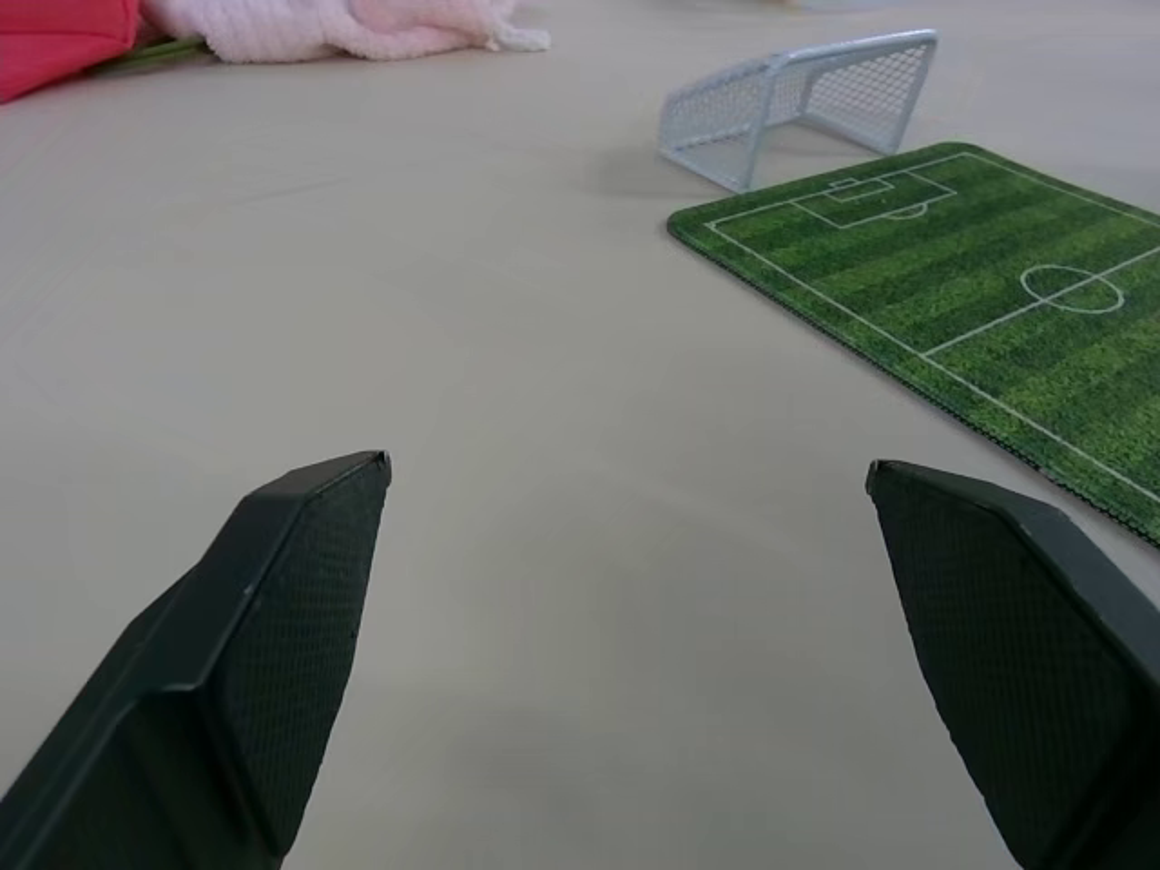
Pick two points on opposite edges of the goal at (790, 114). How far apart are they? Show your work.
True size ~ 12.9 cm
Edges: (660, 148), (923, 80)
Size in pixels = sqrt((923 - 660)**2 + (148 - 80)**2) = 272 px
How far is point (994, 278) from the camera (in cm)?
26.3
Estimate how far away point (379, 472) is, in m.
0.10
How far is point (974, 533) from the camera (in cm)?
7.7
